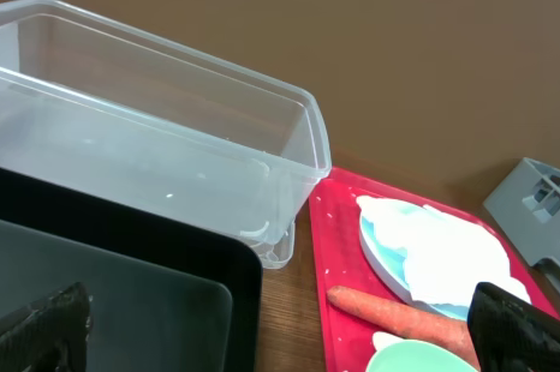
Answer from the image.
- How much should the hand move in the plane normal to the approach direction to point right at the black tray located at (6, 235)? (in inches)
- 7.7 in left, 3.7 in down
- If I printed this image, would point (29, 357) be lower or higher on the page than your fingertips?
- lower
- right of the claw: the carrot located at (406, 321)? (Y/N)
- Y
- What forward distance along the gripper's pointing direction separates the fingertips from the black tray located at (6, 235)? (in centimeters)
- 15.3 cm
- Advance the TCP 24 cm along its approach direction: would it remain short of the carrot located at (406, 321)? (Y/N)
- N
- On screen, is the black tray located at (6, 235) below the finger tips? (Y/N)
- N
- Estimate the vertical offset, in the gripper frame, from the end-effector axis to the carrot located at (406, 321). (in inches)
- 7.3 in down
